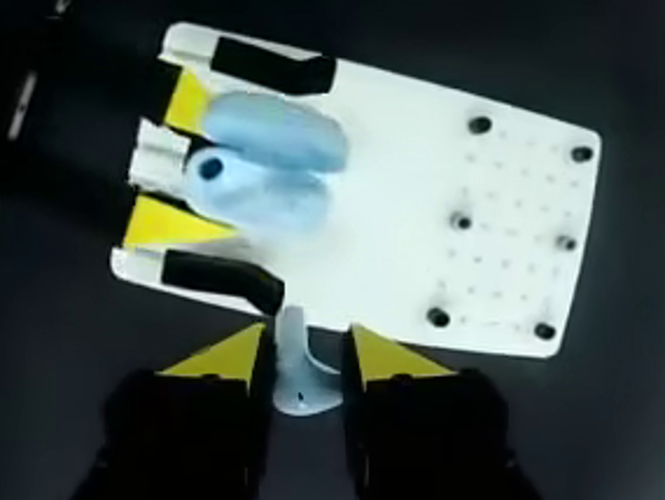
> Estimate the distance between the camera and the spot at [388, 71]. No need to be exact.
Looks like 286 mm.
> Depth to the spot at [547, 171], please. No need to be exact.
About 302 mm from the camera.
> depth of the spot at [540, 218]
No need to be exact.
Around 305 mm.
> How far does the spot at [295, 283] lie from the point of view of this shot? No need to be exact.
Looks like 290 mm.
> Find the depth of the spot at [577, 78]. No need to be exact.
About 303 mm.
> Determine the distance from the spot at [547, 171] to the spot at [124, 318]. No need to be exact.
It's about 284 mm.
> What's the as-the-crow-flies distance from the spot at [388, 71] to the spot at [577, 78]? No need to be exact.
Straight line: 141 mm.
